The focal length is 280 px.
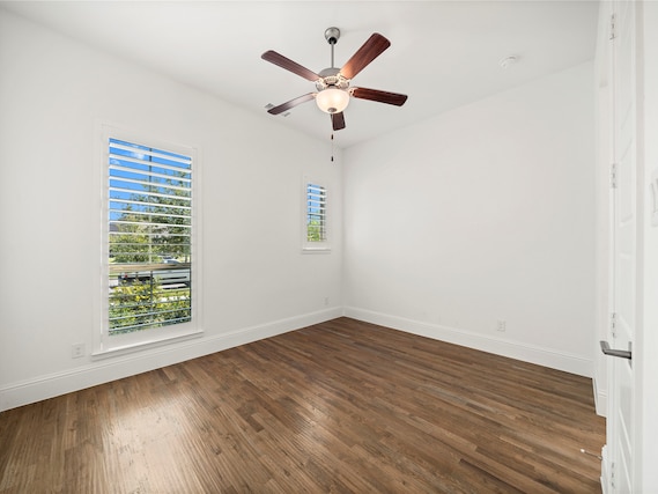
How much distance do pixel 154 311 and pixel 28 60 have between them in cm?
241

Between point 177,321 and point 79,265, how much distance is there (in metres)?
1.07

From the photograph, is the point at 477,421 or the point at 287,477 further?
the point at 477,421

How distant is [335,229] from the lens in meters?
5.15

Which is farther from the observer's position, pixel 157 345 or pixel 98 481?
pixel 157 345

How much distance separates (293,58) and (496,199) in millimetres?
2801

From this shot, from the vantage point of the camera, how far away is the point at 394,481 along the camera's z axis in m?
1.56

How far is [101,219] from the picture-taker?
2579 millimetres

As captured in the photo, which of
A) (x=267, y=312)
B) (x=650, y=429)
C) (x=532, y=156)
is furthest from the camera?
(x=267, y=312)

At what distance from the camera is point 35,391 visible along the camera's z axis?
7.39 ft

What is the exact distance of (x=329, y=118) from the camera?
13.2 feet

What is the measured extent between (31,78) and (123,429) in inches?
115

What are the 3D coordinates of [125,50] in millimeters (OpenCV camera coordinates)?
(-1947, -1878, 2628)

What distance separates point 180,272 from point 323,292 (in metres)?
2.39

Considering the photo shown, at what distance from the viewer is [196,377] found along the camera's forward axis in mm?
2749

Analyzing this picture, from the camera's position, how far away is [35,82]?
2.29 m

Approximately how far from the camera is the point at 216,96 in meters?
3.43

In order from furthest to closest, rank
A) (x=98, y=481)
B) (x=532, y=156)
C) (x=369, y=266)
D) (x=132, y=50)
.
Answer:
(x=369, y=266) → (x=532, y=156) → (x=132, y=50) → (x=98, y=481)

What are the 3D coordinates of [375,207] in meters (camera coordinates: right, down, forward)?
(0.77, -0.66, 4.75)

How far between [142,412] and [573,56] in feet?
16.3

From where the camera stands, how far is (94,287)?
255cm

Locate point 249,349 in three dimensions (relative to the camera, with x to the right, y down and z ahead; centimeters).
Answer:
(-101, 130, 351)

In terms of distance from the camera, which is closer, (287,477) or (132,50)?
(287,477)
